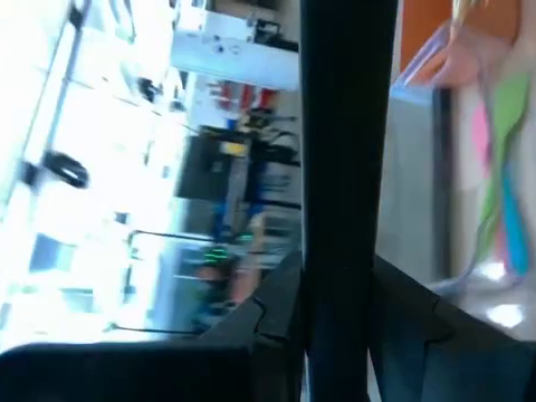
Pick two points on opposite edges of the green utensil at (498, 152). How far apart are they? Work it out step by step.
Real size ≈ 20.9 cm
Endpoints: (477, 259), (514, 74)
Size in pixels = √((514 − 477)² + (259 − 74)²) = 189 px
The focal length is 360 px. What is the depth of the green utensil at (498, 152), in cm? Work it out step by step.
Depth = focal length × real size / size in pixels = 360 × 20.9 / 189 = 39.8 cm
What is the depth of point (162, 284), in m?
3.16
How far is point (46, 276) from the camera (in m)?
2.81
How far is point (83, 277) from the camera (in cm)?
304.1
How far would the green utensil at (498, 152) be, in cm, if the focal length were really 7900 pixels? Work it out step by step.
Depth = focal length × real size / size in pixels = 7900 × 20.9 / 189 = 873.6 cm
